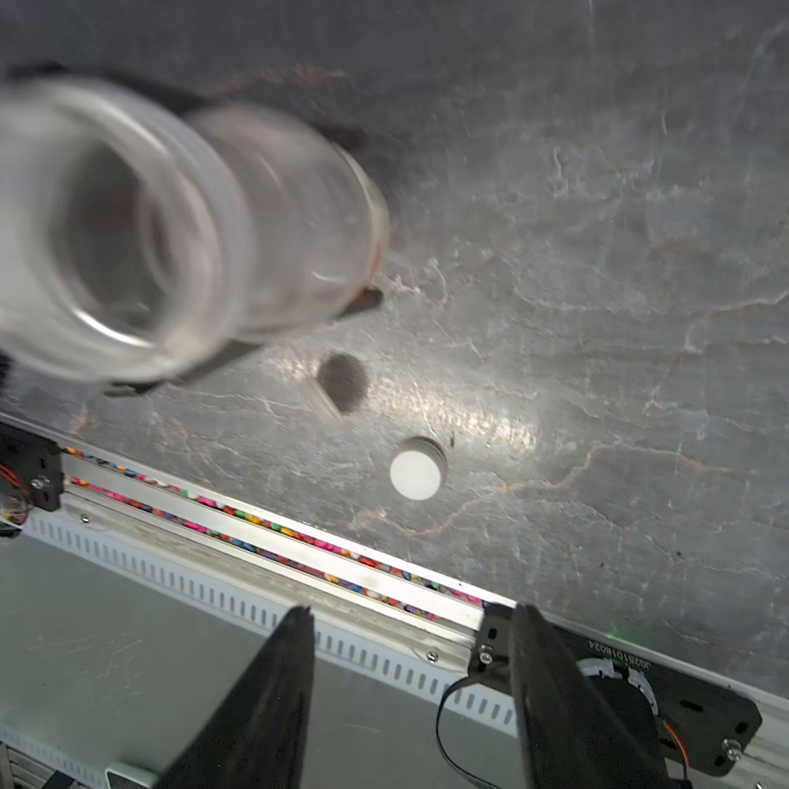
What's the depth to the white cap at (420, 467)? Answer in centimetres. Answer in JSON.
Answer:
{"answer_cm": 30.8}
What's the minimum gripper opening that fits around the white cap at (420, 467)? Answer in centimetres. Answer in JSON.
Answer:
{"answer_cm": 3.8}
